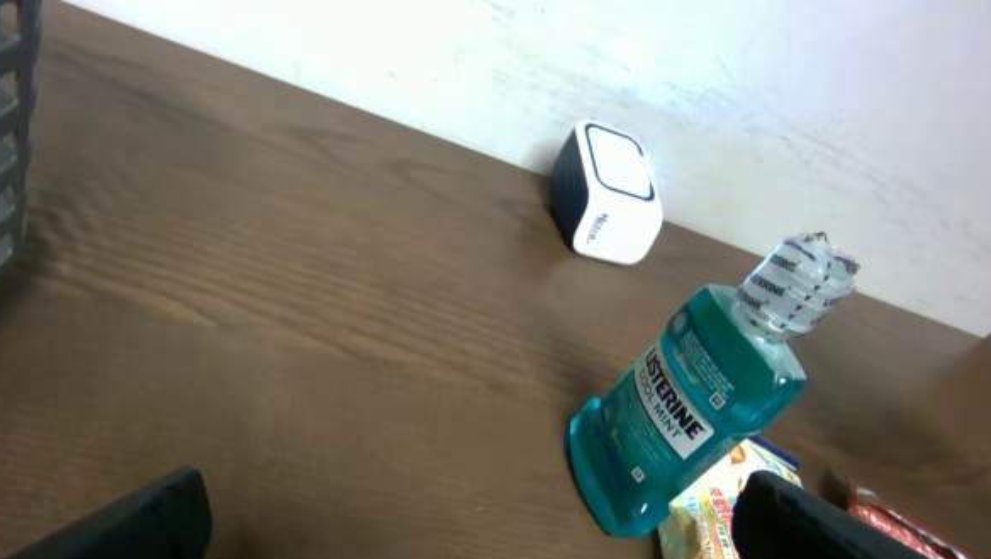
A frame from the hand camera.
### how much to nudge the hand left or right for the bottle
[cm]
10.9 right

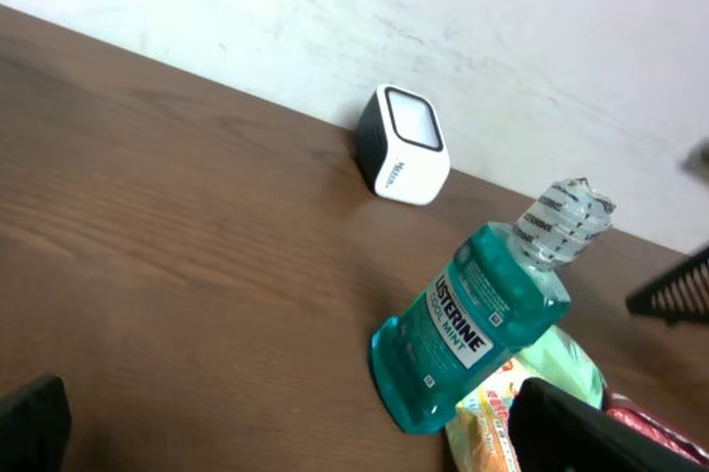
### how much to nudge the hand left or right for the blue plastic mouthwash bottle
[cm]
10.9 right

